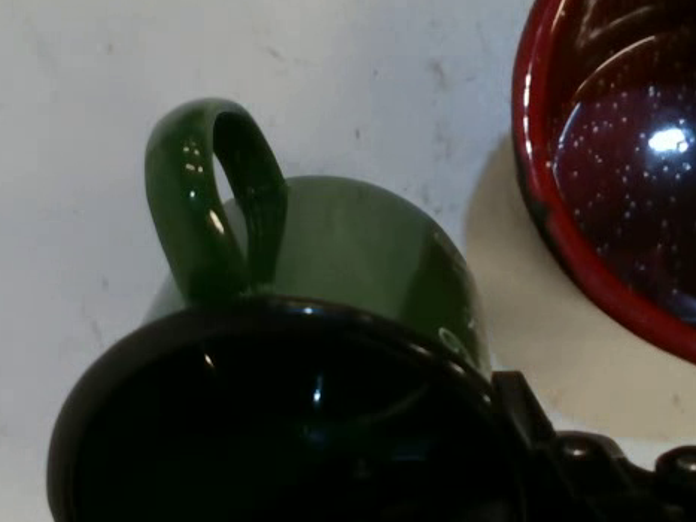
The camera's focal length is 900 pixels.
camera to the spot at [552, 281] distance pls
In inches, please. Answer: 10.3 in.
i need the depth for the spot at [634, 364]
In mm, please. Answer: Maybe 256 mm.
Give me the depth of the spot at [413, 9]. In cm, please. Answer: Estimated at 27.0 cm.
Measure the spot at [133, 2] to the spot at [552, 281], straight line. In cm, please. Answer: Just about 15.7 cm.
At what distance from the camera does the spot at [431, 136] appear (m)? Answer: Somewhere near 0.268 m.
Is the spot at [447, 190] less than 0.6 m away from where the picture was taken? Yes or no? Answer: yes
